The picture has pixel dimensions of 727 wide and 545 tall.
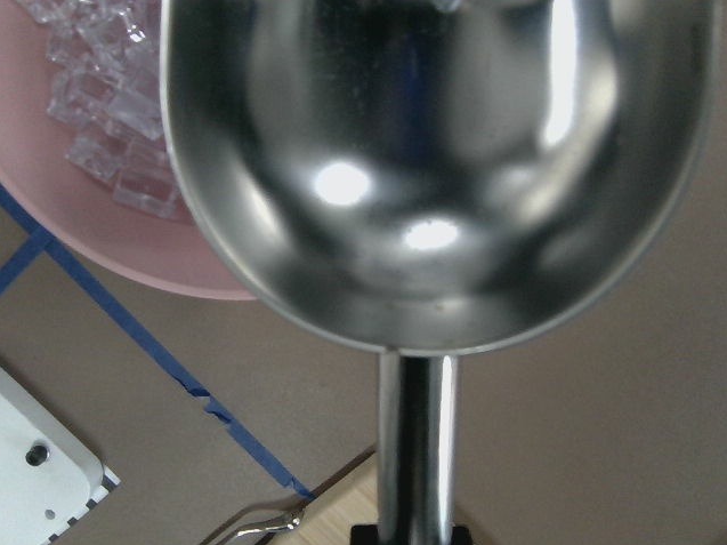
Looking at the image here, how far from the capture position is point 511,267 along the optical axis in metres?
0.108

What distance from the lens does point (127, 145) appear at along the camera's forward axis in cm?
21.6

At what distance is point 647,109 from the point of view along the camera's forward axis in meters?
0.095

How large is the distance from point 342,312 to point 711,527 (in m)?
0.319

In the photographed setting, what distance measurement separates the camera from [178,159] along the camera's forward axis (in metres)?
0.104

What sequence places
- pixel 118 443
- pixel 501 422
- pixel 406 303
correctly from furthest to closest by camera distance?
pixel 118 443 → pixel 501 422 → pixel 406 303

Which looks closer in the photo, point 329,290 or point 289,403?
point 329,290

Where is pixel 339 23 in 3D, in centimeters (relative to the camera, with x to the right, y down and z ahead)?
(-0.5, -5.5, 11.6)

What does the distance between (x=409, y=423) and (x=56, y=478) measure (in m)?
0.294

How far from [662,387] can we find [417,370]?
9.55 inches

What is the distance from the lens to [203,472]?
0.319 m

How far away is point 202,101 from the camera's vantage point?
10.7 centimetres

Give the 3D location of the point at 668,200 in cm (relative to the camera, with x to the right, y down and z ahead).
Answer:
(5.4, -1.3, 9.2)

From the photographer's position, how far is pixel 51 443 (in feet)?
0.998

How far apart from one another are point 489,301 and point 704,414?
0.253 metres

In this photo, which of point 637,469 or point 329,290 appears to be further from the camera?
point 637,469

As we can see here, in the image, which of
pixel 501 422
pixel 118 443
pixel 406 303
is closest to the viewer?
pixel 406 303

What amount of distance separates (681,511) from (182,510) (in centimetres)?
29.7

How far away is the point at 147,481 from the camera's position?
1.059ft

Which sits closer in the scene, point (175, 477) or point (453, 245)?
point (453, 245)

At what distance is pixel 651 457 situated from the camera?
297mm

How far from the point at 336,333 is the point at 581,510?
27.5 cm

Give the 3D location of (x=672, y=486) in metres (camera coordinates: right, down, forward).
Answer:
(0.177, 0.122, 0.300)
